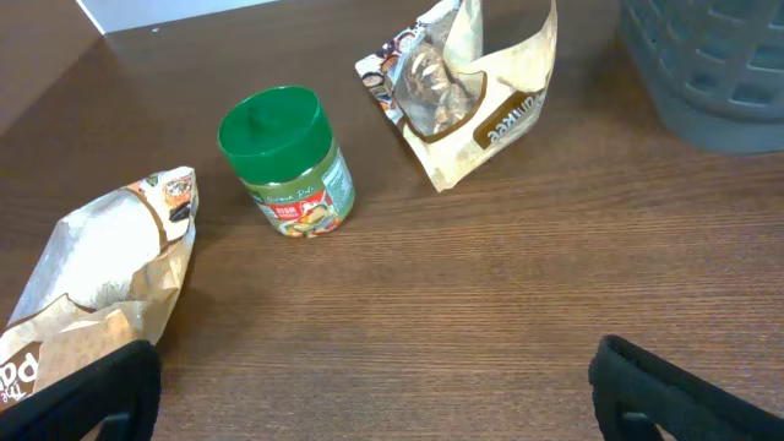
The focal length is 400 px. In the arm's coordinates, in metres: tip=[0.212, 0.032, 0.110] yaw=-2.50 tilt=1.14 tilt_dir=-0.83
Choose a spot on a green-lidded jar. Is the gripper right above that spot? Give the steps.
Green-lidded jar: at (276, 140)
Where the gripper would land: below the picture
Gap right in the picture: about -0.077 m
Gap up in the picture: about 0.145 m
Picture right, in the arm's axes = (cos(yaw), sin(yaw)) = (cos(-2.50), sin(-2.50)) = (-0.801, -0.598)
Picture up, in the arm's axes = (-sin(yaw), cos(yaw)) = (0.598, -0.801)
Move = gap right * picture right + gap up * picture up = -0.077 * (-0.801, -0.598) + 0.145 * (0.598, -0.801) = (0.148, -0.070) m
Target = tip + move = (0.212, 0.032) + (0.148, -0.070) = (0.360, -0.038) m
Distance to move = sqrt(0.148^2 + (-0.070)^2) = 0.164 m
Lined up (within 0.02 m)? 0.164 >= 0.02, so no
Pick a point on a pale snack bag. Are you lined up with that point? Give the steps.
Pale snack bag: at (461, 98)
Where the gripper would land: below the picture
Gap right in the picture: about 0.033 m
Gap up in the picture: about 0.223 m
Picture right, in the arm's axes = (cos(yaw), sin(yaw)) = (cos(-2.50), sin(-2.50)) = (-0.801, -0.598)
Picture up, in the arm's axes = (-sin(yaw), cos(yaw)) = (0.598, -0.801)
Move = gap right * picture right + gap up * picture up = 0.033 * (-0.801, -0.598) + 0.223 * (0.598, -0.801) = (0.107, -0.198) m
Target = tip + move = (0.212, 0.032) + (0.107, -0.198) = (0.319, -0.166) m
Distance to move = sqrt(0.107^2 + (-0.198)^2) = 0.225 m
Lined up (within 0.02 m)? 0.225 >= 0.02, so no
